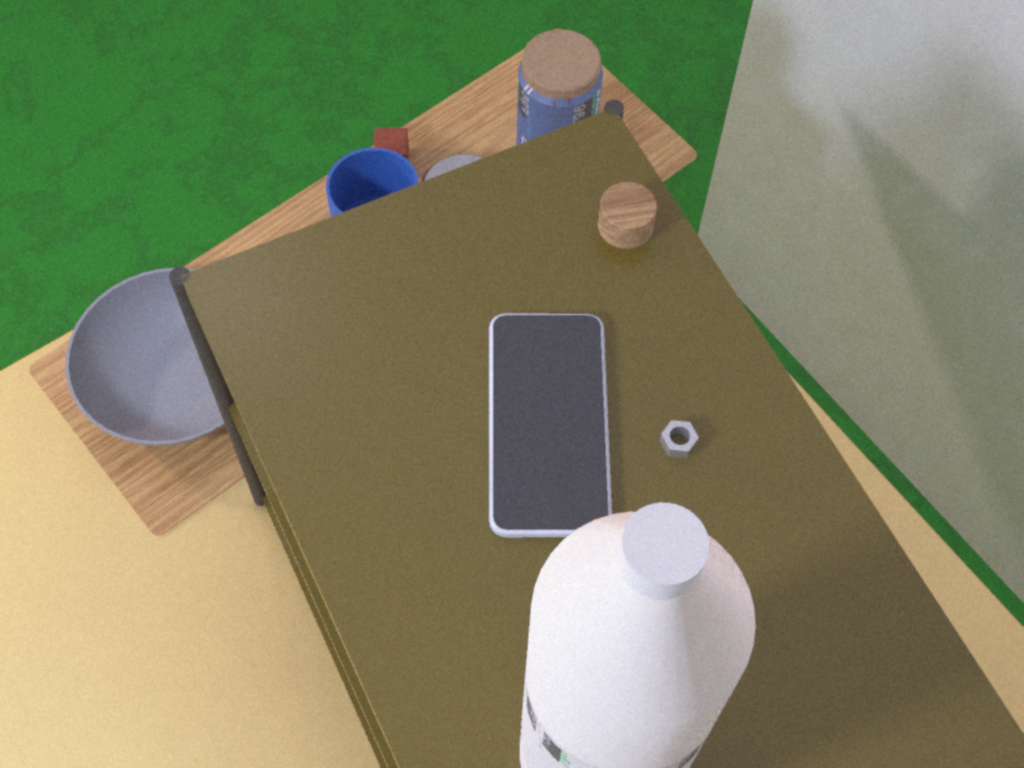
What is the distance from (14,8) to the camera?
7.598 feet

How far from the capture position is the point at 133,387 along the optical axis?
4.120ft

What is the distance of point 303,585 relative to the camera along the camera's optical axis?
116.3 centimetres

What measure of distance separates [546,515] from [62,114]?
1661 millimetres

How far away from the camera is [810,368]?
2010mm

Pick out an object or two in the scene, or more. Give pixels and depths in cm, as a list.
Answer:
- bowl [140, 366]: 126.6 cm
- phone [548, 424]: 83.8 cm

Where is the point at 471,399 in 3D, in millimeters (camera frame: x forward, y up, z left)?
(854, -9, 25)

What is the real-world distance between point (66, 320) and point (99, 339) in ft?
2.749

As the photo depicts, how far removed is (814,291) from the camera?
1885 mm

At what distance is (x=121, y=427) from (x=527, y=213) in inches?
19.06

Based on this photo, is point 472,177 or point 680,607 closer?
point 680,607

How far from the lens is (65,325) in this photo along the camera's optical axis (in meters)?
2.040

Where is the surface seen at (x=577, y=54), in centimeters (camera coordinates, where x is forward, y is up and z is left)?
(126.1, 29.6, -5.9)

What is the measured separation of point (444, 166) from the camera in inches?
52.57

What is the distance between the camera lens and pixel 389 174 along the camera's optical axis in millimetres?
1323

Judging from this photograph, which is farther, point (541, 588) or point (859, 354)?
point (859, 354)

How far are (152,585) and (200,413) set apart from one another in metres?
0.160
